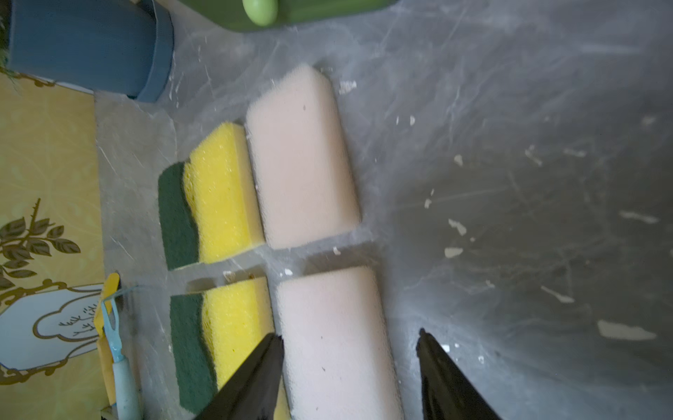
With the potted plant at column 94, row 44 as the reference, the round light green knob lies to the right in the picture.
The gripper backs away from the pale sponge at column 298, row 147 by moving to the right.
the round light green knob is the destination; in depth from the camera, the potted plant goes closer
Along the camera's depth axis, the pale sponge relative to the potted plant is closer.
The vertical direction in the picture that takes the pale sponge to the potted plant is up.
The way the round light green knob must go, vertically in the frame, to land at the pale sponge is down.
